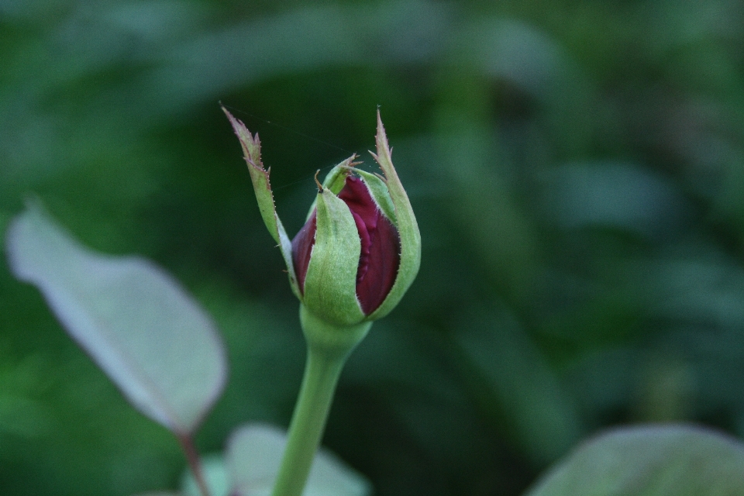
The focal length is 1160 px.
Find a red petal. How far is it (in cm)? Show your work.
Location: (304, 249)
Endpoints: (300, 292), (313, 210)
Apparent span = √((313 − 300)² + (292 − 210)²) = 83 px
Actual span ≈ 1.2 cm
Depth = focal length × actual span / apparent span = 1160 × 1.2 / 83 = 16.8 cm
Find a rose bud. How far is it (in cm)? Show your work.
Location: (346, 238)
Endpoints: (223, 108), (390, 309)
Apparent span = √((390 − 223)² + (309 − 108)²) = 261 px
Actual span ≈ 3.9 cm
Depth = focal length × actual span / apparent span = 1160 × 3.9 / 261 = 17.3 cm
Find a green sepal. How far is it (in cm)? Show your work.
Location: (402, 226)
Endpoints: (379, 111), (394, 307)
Apparent span = √((394 − 379)² + (307 − 111)²) = 197 px
Actual span ≈ 2.8 cm
Depth = focal length × actual span / apparent span = 1160 × 2.8 / 197 = 16.5 cm
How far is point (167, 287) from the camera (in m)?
0.232
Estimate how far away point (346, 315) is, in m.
0.174
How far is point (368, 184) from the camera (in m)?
0.173
